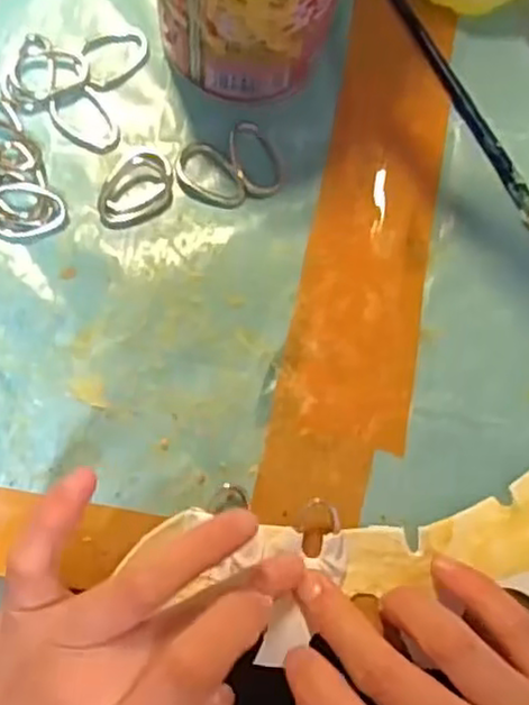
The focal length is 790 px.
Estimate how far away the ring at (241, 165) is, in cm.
29.8
